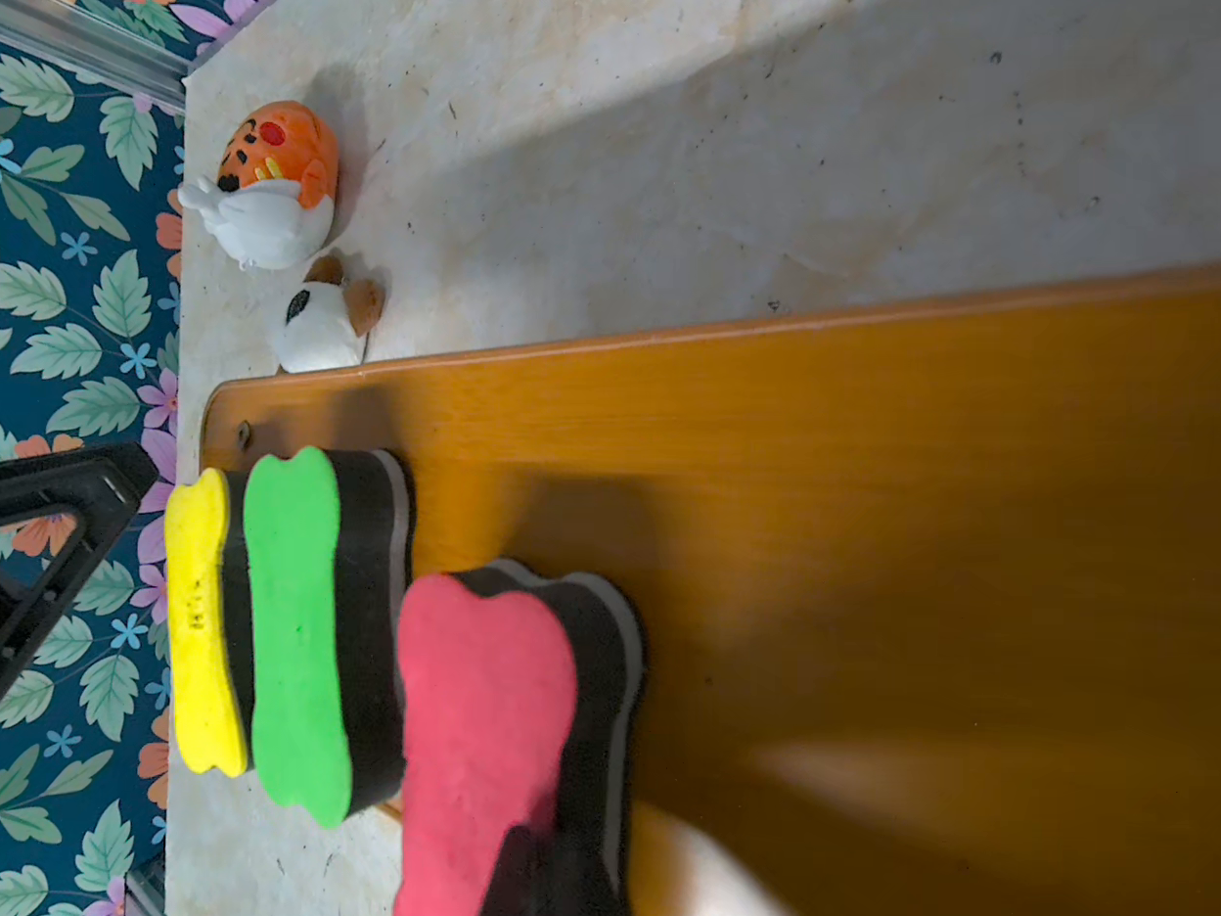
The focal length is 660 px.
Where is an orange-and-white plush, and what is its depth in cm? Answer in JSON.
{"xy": [268, 207], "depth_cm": 38.3}
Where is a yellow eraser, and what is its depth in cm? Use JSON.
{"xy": [209, 729], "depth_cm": 16.4}
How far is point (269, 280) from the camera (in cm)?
48.9
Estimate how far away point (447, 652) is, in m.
0.105
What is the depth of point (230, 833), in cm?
52.1
